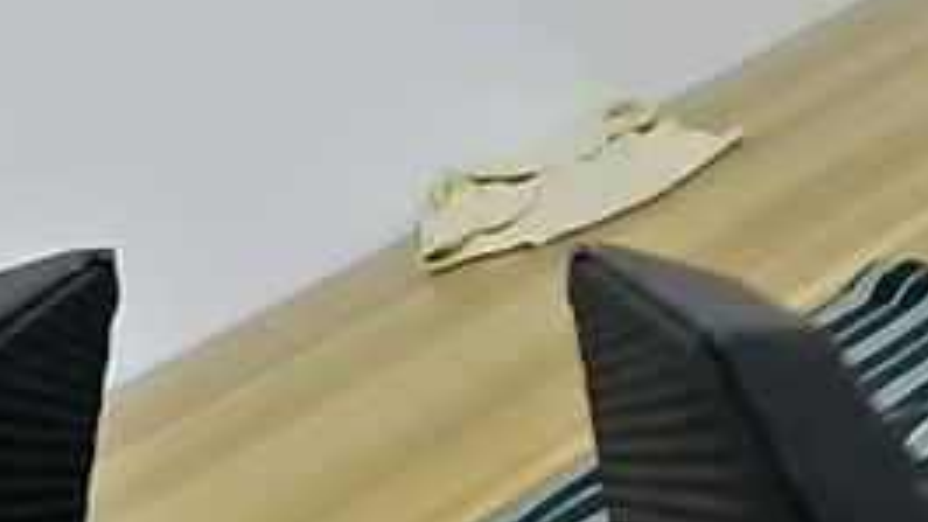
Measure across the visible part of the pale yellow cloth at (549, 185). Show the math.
True span ≈ 20.5 cm
Endpoints: (422, 239), (687, 127)
Span in the image = √((687 − 422)² + (239 − 127)²) = 288 px
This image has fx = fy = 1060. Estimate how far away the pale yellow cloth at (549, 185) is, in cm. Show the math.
Distance from the camera = focal length × true span ÷ span in the image = 1060 × 20.5 ÷ 288 = 75.5 cm
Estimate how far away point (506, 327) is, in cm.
56.3
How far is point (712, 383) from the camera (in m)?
0.070
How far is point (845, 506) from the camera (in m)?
0.060
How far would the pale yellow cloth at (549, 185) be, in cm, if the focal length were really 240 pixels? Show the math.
Distance from the camera = focal length × true span ÷ span in the image = 240 × 20.5 ÷ 288 = 17.1 cm
